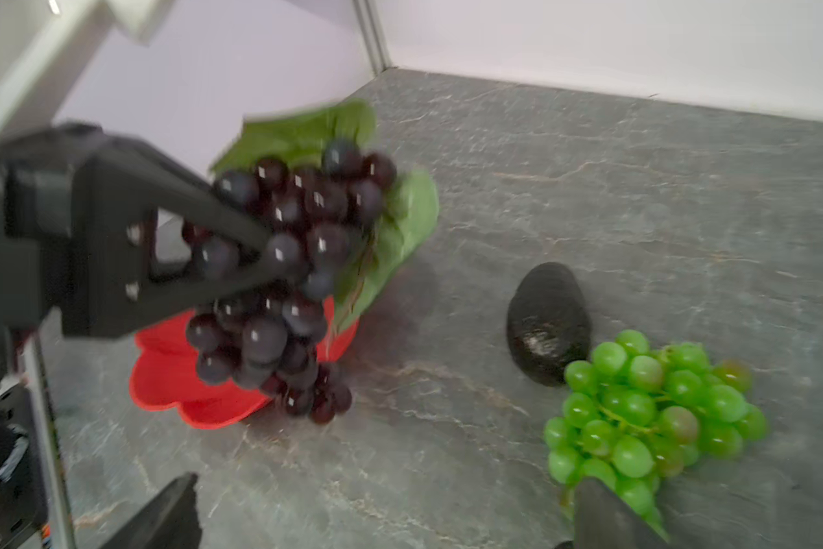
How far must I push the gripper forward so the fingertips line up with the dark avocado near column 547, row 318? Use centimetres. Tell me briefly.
Roughly 18.0 cm ahead of the tips.
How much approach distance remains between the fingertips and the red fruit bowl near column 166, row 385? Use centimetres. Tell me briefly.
23.0 cm in the pointing direction.
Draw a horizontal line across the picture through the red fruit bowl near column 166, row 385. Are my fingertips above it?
No.
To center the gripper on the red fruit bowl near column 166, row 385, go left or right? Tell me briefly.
Left, as far as I can tell.
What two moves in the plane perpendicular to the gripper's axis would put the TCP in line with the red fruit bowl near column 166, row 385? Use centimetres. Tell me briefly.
You'd move 18.5 cm to the left and 18.0 cm down.
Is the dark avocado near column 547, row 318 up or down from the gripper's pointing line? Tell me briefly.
Go down.
